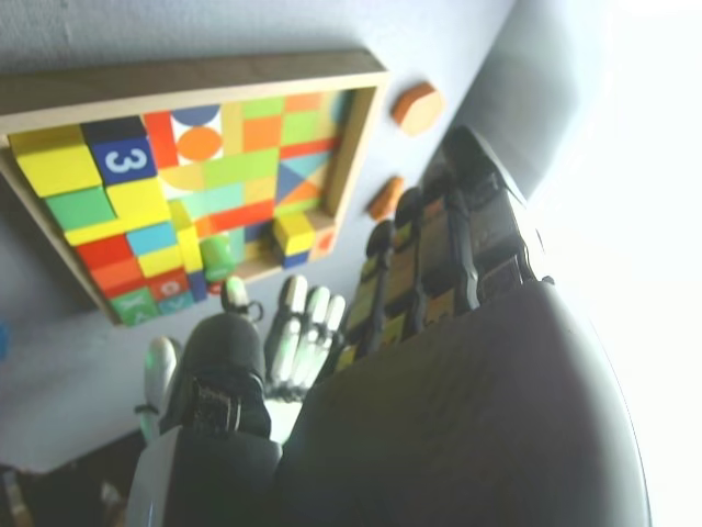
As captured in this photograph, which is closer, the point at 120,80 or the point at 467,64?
the point at 120,80

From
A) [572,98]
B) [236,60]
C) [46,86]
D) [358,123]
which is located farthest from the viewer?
[572,98]

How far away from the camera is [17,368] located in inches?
13.76

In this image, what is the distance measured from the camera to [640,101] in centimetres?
34.4

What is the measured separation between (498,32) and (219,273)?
0.335 meters

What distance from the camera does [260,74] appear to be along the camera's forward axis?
212mm

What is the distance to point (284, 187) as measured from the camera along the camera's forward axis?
1.072ft

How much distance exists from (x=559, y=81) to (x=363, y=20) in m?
0.228

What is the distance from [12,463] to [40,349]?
358 millimetres

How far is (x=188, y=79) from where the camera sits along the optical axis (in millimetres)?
192

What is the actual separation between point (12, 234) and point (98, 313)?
138mm

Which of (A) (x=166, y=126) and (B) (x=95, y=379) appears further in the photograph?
(B) (x=95, y=379)

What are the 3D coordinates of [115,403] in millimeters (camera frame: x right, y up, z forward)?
(-402, -190, 554)

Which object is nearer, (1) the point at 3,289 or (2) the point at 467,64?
(1) the point at 3,289

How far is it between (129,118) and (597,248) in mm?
512

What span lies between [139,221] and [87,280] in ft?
0.237

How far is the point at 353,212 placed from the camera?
0.441m

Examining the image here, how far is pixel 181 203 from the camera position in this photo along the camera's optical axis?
0.271 meters

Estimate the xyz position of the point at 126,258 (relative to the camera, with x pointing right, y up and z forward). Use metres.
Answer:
(-0.177, 0.016, 0.256)

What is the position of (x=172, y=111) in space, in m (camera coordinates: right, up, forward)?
(-0.121, 0.101, 0.214)

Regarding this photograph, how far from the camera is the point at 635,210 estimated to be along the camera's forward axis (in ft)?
1.371

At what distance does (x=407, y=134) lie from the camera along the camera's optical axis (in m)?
0.349

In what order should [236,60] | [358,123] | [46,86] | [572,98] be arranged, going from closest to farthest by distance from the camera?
[46,86] → [236,60] → [358,123] → [572,98]
